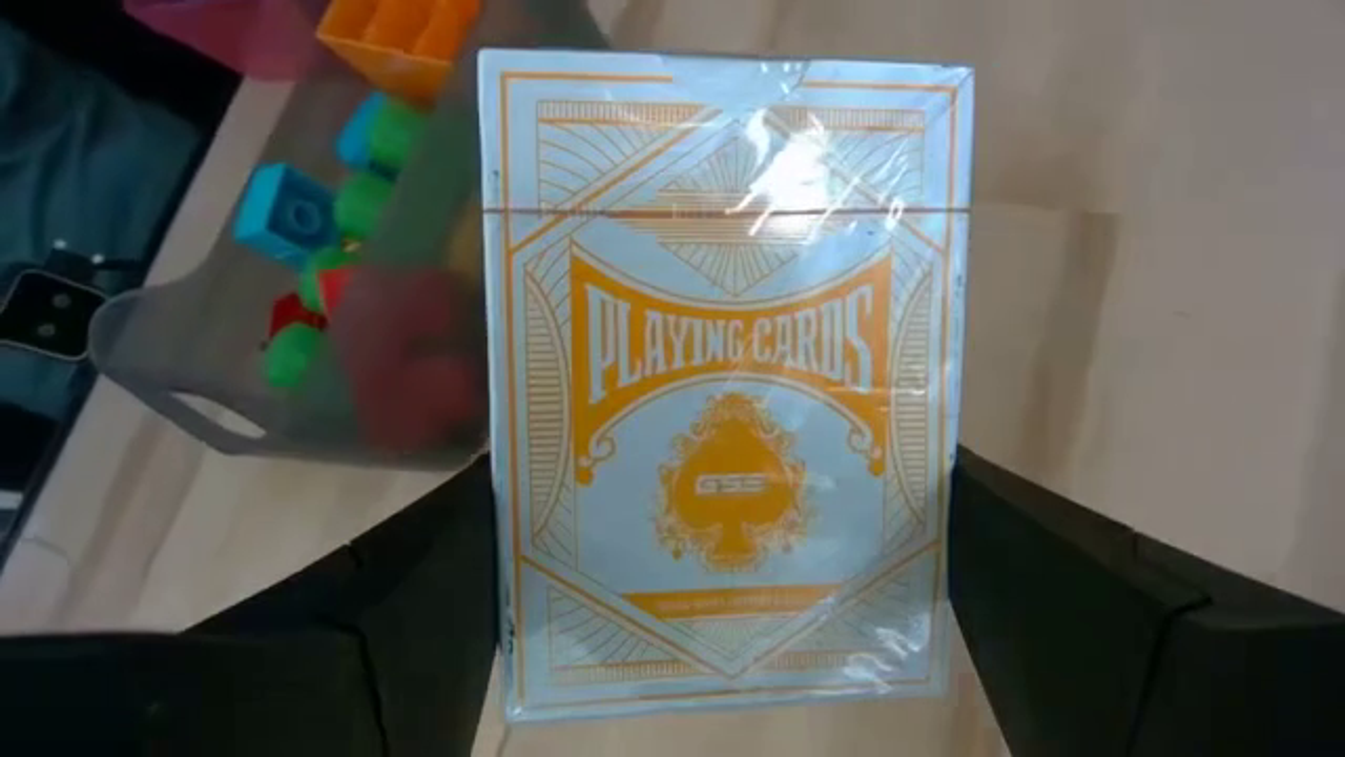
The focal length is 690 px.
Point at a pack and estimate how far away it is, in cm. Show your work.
Position in the image: (726, 629)
Endpoints: (725, 59), (725, 703)
Apparent size = 703 - 59 = 644 px
True size: about 8.8 cm
Distance from the camera = focal length * true size / apparent size = 690 * 8.8 / 644 = 9.4 cm
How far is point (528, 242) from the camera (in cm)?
8.8
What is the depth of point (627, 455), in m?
0.092
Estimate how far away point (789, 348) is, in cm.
9.3
